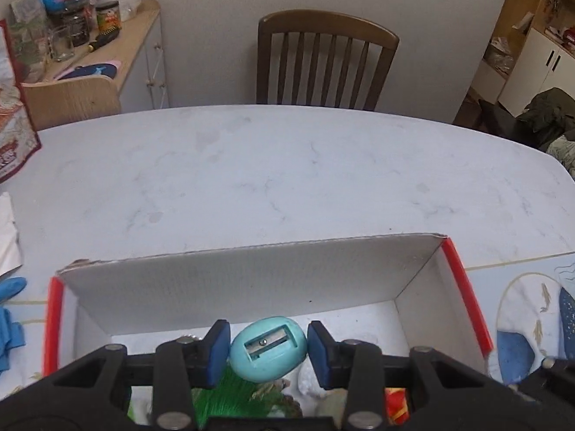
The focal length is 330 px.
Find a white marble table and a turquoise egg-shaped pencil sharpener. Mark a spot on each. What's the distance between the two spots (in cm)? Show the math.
White marble table: at (277, 172), depth ≈ 38.1 cm
Turquoise egg-shaped pencil sharpener: at (268, 353), depth ≈ 13.6 cm
Offset across the image ≈ 13.9 cm
Depth offset = 38.1 - 13.6 = 24.5 cm
Distance = sqrt(offset across the image^2 + depth offset^2) = sqrt(13.9^2 + 24.5^2) = 28.2 cm
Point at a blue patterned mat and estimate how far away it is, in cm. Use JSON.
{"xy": [547, 315], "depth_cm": 30.4}
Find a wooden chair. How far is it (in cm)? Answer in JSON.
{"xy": [326, 65], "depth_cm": 92.5}
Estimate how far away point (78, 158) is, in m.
0.372
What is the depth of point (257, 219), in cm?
33.9
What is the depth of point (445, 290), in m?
0.215
